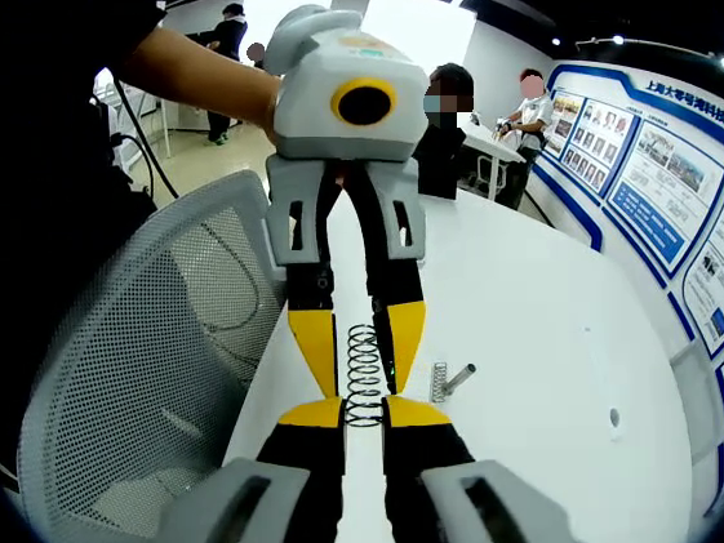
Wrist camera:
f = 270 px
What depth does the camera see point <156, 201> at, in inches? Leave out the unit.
65.6
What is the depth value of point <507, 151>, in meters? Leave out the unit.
1.807
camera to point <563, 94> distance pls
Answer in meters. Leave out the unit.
2.527
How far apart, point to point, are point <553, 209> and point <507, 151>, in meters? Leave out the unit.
1.664
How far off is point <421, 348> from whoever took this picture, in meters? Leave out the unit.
0.334
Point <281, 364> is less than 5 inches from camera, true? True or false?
false
